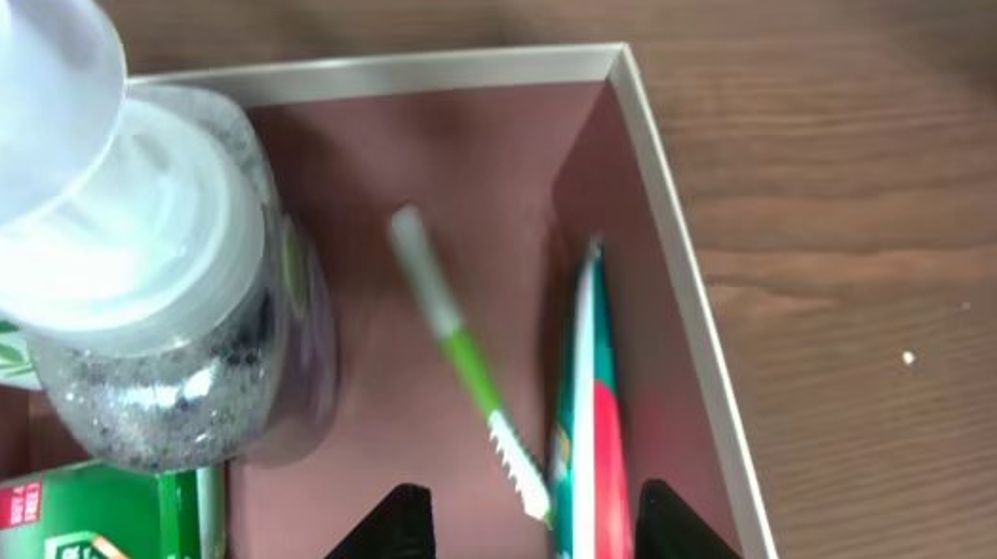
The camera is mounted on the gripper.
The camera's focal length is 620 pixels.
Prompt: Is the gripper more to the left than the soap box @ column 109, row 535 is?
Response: no

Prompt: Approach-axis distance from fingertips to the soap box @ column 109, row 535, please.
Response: 4.8 centimeters

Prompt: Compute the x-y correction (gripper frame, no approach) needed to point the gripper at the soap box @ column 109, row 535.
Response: left 10.9 centimeters, down 5.7 centimeters

